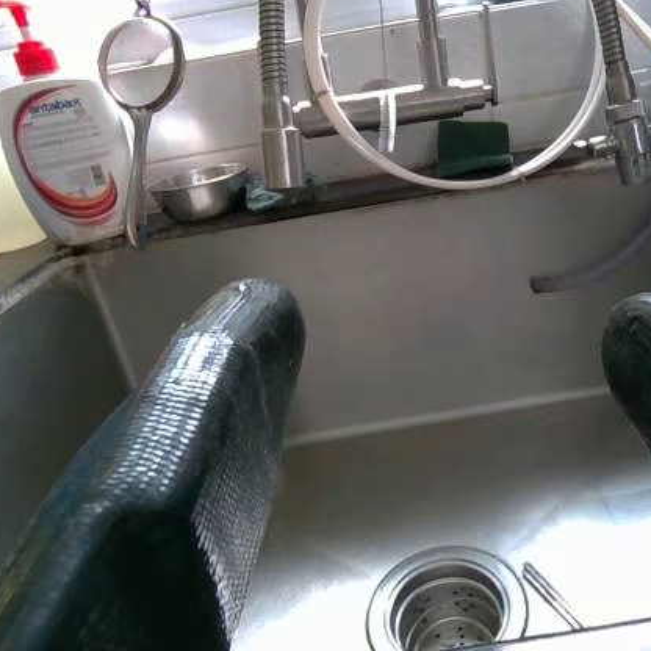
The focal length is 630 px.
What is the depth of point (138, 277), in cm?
53.6
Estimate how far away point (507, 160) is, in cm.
50.8
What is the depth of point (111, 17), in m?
0.522
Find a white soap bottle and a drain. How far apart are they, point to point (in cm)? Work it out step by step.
White soap bottle: at (64, 138), depth ≈ 49.3 cm
Drain: at (451, 597), depth ≈ 42.9 cm
Offset across the image ≈ 44.3 cm
Depth offset = 49.3 - 42.9 = 6.4 cm
Distance = √(offset across the image² + depth offset²) = √(44.3² + 6.4²) = 44.8 cm
